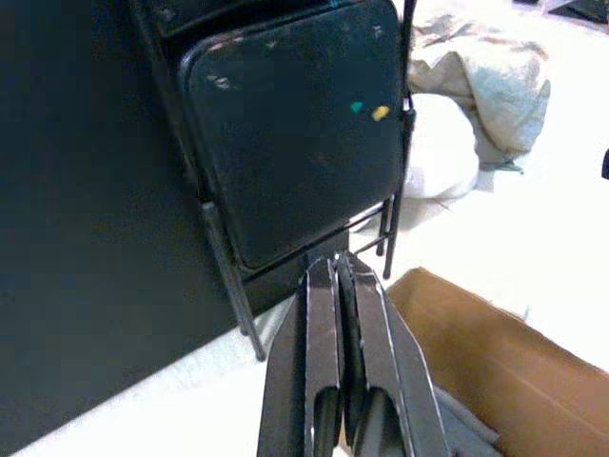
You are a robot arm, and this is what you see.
Along the camera's viewing axis, the point at (367, 422) is 6.8 cm out.
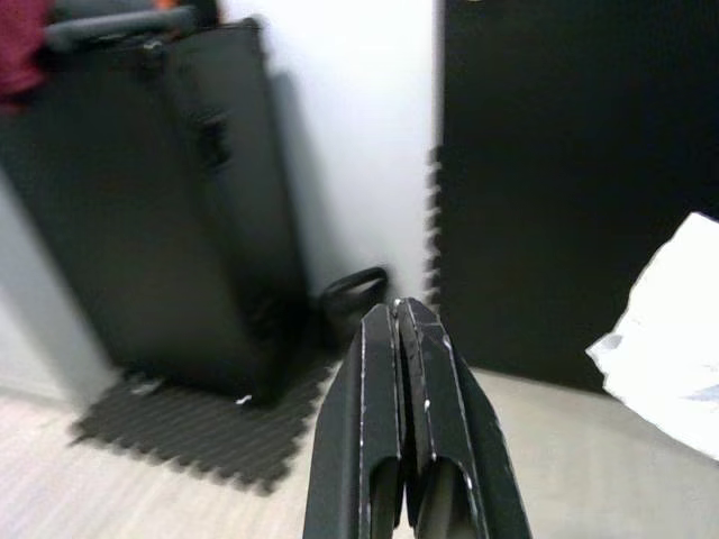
Along the camera's viewing axis, the point at (254, 316) is 97.0 cm out.
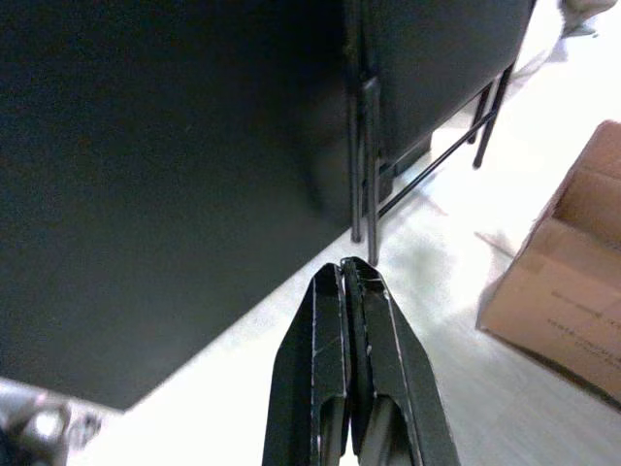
Along the camera's viewing axis, the point at (599, 270) is 48.0 cm out.
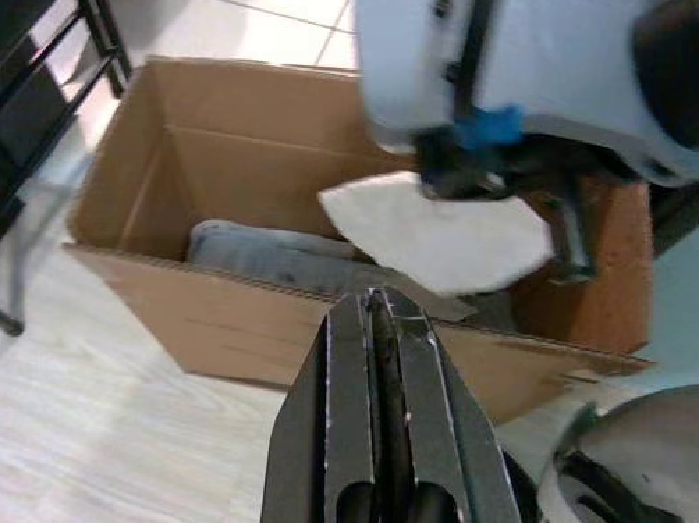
Along the camera's viewing axis, the point at (319, 359) is 8.0 cm out.
